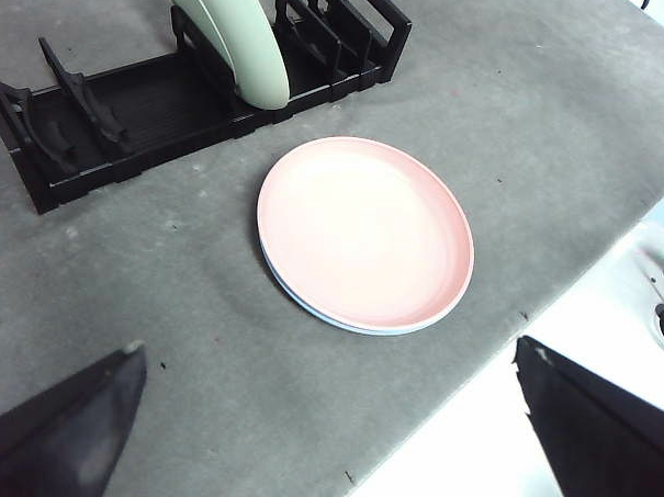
### What's the distance between the gripper's fingertips and the pink plate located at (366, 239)?
34.8cm

### Moving forward 70cm along where it's aimed, does the hand stay short of the black rack located at (78, 135)? Answer yes or no.
No

### Does the end effector need a leftward or rightward shift to align with the black rack located at (78, 135)?
Left

